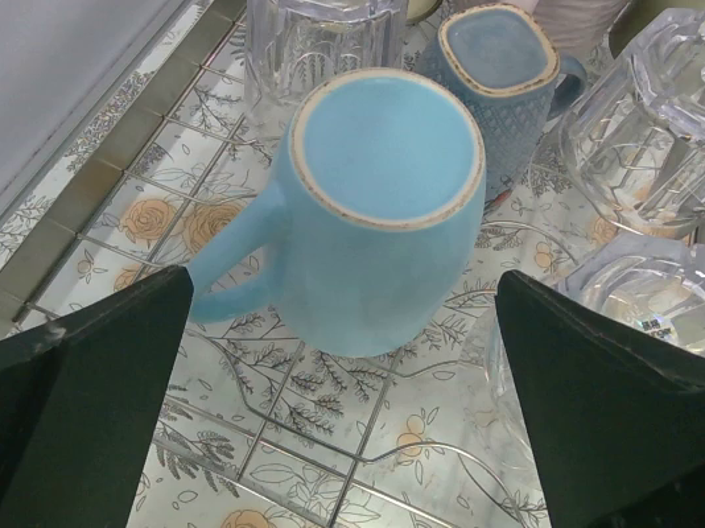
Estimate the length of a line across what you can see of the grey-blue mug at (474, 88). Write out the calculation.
Real span ~ 5.6 cm
Endpoints: (424, 53), (539, 135)
Span in pixels = sqrt((539 - 424)**2 + (135 - 53)**2) = 141 px
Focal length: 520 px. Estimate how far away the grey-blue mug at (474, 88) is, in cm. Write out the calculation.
Distance = focal length * real span / span in pixels = 520 * 5.6 / 141 = 20.7 cm
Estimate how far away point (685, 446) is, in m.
0.07
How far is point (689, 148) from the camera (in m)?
0.19
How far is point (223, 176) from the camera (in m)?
0.32
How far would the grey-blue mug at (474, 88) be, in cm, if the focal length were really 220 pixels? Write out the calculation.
Distance = focal length * real span / span in pixels = 220 * 5.6 / 141 = 8.7 cm
